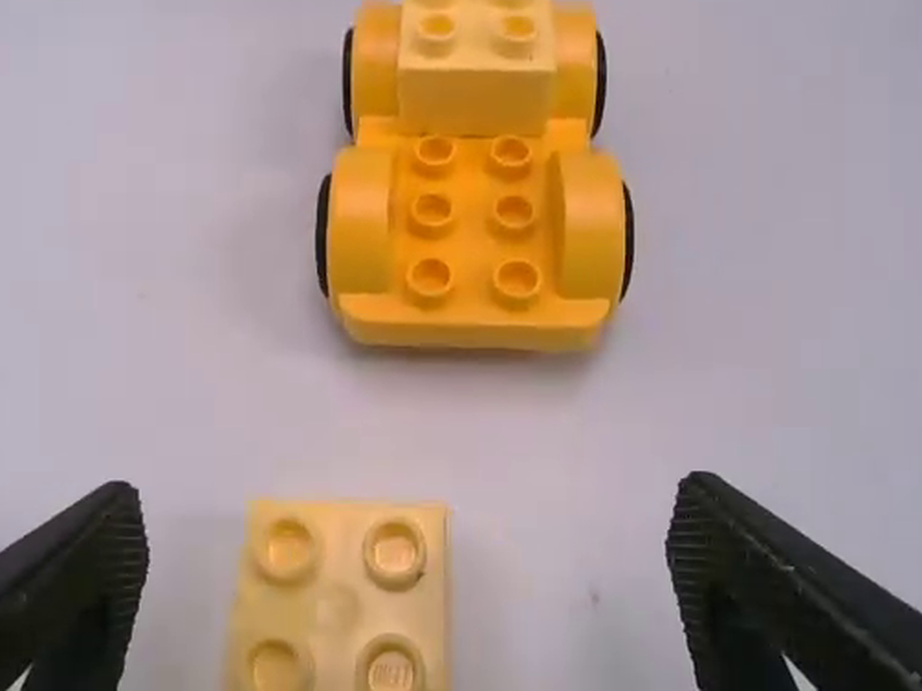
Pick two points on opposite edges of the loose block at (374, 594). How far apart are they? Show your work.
True size: about 3.1 cm
Edges: (235, 594), (451, 594)
Apparent size = 451 - 235 = 216 px
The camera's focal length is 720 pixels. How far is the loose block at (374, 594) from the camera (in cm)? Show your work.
Depth = focal length * true size / apparent size = 720 * 3.1 / 216 = 10.3 cm
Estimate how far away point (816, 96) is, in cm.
19.2
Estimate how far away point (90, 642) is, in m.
0.08
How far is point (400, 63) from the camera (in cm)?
14.5
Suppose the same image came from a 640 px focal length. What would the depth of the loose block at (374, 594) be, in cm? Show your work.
Depth = focal length * true size / apparent size = 640 * 3.1 / 216 = 9.2 cm
